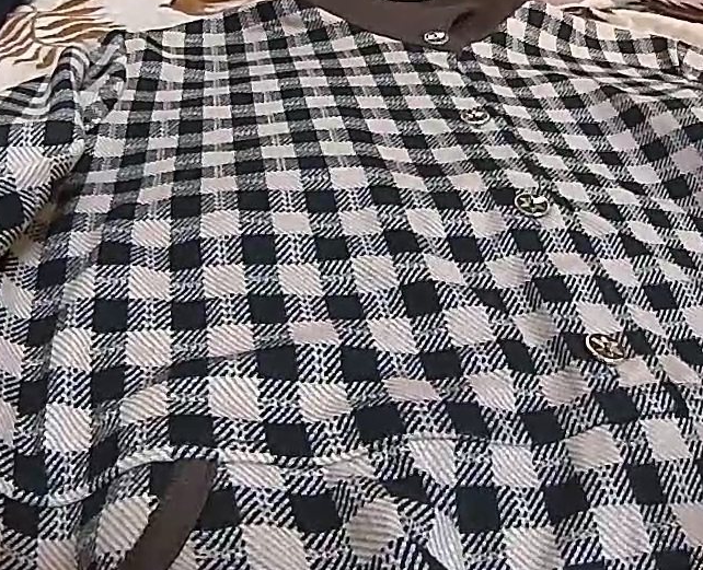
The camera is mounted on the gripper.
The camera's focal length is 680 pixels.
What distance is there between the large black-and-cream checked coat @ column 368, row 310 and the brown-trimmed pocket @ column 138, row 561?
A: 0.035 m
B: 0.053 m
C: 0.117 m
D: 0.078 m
C: 0.117 m

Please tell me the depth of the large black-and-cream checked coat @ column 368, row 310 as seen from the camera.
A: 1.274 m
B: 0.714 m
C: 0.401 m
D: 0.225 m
D: 0.225 m

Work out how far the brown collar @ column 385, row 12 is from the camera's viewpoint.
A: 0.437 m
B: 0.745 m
A: 0.437 m

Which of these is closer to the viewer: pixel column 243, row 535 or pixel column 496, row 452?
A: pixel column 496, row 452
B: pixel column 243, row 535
B: pixel column 243, row 535

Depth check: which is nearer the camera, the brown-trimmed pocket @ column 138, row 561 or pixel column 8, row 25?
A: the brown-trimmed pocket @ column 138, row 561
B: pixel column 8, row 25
A: the brown-trimmed pocket @ column 138, row 561

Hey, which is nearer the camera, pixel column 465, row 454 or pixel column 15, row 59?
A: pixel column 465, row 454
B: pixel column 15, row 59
A: pixel column 465, row 454

